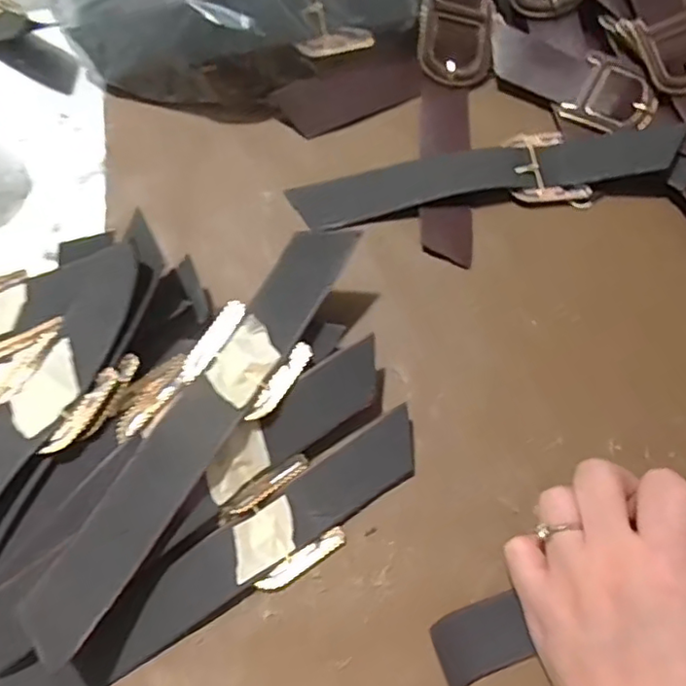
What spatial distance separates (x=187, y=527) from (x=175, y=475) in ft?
0.08

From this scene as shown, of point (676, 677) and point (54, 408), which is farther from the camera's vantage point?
point (54, 408)

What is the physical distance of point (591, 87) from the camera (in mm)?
382

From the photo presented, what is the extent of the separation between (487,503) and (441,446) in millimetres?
37

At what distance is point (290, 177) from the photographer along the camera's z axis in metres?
0.37

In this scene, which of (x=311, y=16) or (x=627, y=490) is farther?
(x=311, y=16)

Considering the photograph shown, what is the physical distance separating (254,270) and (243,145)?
8.7 centimetres

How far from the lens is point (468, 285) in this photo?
0.35 metres

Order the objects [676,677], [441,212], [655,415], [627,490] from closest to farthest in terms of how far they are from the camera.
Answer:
[676,677], [627,490], [655,415], [441,212]

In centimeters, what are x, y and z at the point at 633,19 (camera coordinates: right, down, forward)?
(17.5, -19.3, 37.5)

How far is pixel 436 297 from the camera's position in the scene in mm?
345

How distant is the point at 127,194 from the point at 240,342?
0.13 meters

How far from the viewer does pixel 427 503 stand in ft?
1.00

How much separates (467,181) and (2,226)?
0.27m

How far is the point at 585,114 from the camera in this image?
38.0cm

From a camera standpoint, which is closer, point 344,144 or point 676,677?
point 676,677

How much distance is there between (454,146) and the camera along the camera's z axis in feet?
1.26

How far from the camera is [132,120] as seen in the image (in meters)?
0.39

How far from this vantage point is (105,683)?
270 mm

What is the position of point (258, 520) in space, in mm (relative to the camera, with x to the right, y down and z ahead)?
(-41, 86, 294)

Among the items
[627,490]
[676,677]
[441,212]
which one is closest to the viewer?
[676,677]

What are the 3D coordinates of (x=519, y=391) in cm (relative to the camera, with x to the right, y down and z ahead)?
(9.5, 2.6, 32.7)

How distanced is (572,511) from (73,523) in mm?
222
